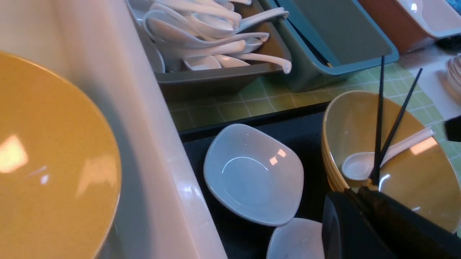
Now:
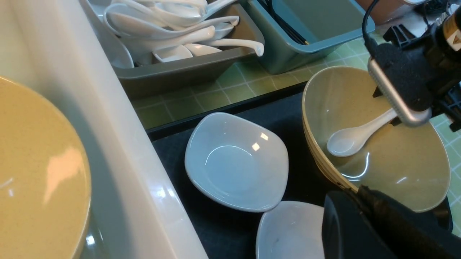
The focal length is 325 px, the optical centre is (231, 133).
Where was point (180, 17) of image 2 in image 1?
[214, 28]
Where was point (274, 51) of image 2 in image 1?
[298, 70]
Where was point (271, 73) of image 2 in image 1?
[292, 91]
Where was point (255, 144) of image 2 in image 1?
[273, 159]
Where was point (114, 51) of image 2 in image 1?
[147, 55]
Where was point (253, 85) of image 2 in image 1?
[274, 101]
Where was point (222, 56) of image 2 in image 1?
[249, 70]
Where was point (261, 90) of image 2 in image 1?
[281, 106]
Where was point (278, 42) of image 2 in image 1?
[303, 62]
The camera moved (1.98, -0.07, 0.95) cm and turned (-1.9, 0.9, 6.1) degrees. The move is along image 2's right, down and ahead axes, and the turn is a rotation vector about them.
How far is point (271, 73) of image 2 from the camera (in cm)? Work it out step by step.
Same point in image 1: (292, 91)
Lens distortion: small
Corrected for the turn = (292, 91) rotated by (1.9, -0.9, -6.1) degrees = (282, 74)
Disparity in x = 282 − 271 = 11 px
Pixels from centre = 282 − 231 = 51 px
Depth = (focal length × move right − pixels from centre × move ahead) / disparity = (325 × 1.98 − 51 × 0.95) / 11 = (643.5 − 48.45) / 11 = 595.05 / 11 = 54.1 cm
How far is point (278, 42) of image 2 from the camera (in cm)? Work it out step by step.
Same point in image 1: (303, 62)
Lens distortion: small
Corrected for the turn = (303, 62) rotated by (1.9, -0.9, -6.1) degrees = (290, 44)
Disparity in x = 290 − 278 = 12 px
Pixels from centre = 290 − 231 = 59 px
Depth = (focal length × move right − pixels from centre × move ahead) / disparity = (325 × 1.98 − 59 × 0.95) / 12 = (643.5 − 56.05) / 12 = 587.45 / 12 = 49.0 cm
